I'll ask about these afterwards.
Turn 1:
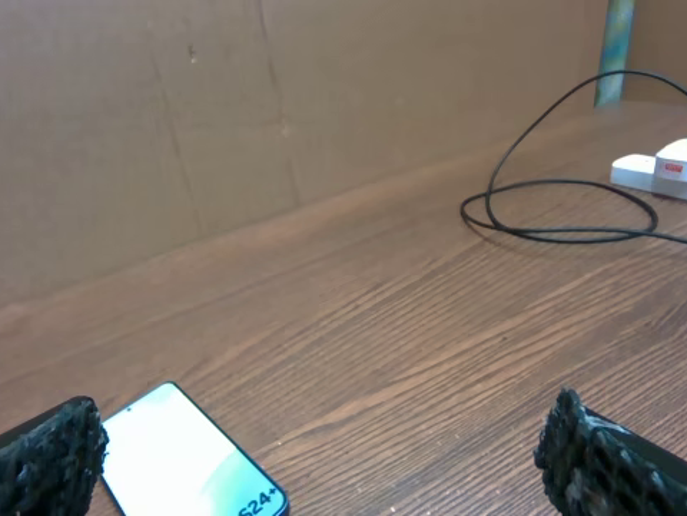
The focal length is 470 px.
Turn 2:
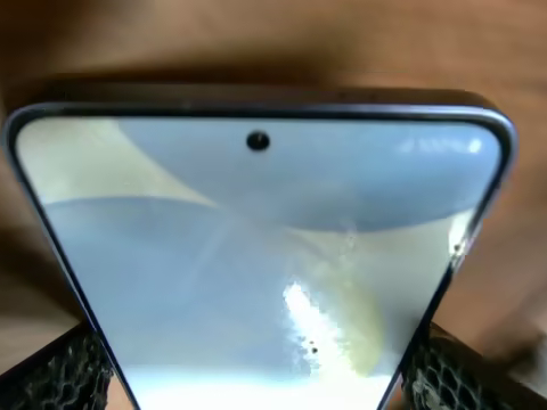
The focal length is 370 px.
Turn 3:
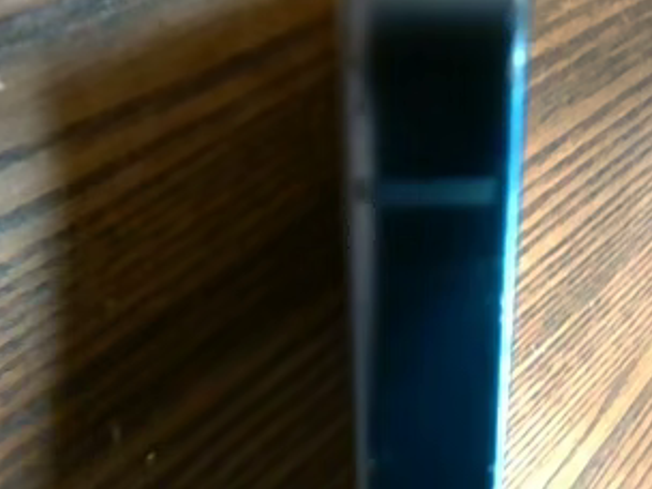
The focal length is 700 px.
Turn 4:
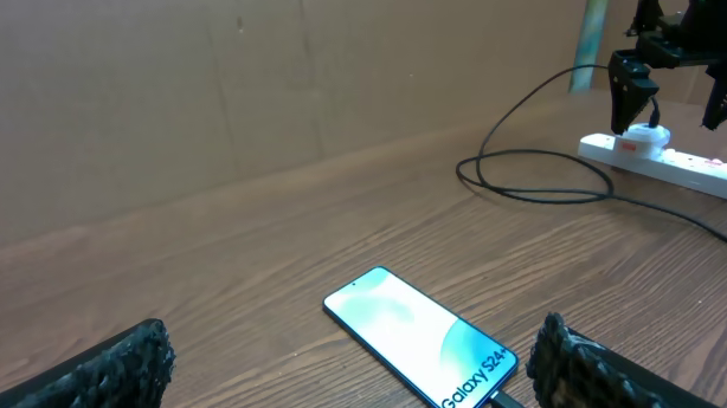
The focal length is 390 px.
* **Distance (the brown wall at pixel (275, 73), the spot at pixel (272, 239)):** 27.7 cm
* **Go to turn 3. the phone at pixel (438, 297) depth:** 4.8 cm
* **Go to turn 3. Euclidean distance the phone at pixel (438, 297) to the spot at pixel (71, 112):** 4.8 cm
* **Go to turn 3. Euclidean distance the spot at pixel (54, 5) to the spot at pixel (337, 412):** 6.8 cm
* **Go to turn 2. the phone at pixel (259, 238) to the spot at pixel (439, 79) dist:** 7.0 cm
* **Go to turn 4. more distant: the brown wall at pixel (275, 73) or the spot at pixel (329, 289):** the brown wall at pixel (275, 73)
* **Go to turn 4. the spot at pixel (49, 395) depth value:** 5.9 cm
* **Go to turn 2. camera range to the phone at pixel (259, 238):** 6.1 cm
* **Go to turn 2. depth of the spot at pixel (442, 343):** 7.9 cm
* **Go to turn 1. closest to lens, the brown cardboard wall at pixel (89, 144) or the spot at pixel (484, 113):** the brown cardboard wall at pixel (89, 144)
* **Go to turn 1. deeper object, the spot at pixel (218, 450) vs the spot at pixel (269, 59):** the spot at pixel (269, 59)
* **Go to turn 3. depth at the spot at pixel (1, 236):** 7.7 cm
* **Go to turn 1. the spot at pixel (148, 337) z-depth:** 43.8 cm
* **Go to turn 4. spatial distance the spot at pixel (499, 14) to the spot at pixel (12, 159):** 82.7 cm
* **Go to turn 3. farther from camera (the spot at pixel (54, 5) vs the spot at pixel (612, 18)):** the spot at pixel (612, 18)
